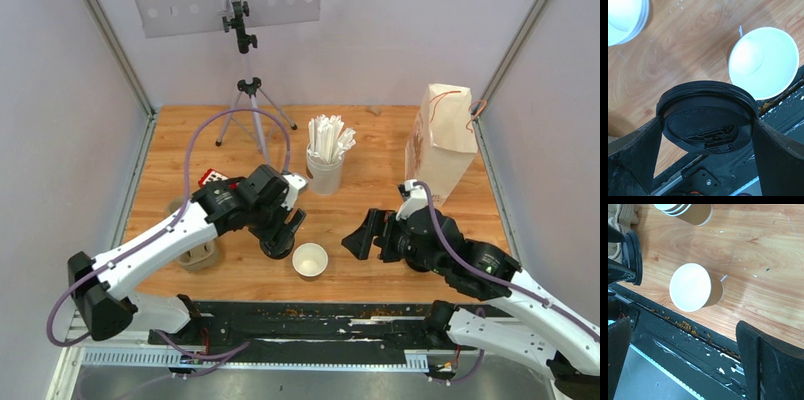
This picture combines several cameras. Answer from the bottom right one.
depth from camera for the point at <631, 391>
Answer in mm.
516
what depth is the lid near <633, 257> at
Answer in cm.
25.2
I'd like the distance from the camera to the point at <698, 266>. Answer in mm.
307
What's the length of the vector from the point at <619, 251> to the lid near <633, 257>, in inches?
8.9
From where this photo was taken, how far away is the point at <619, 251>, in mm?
434
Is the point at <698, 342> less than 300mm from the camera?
no
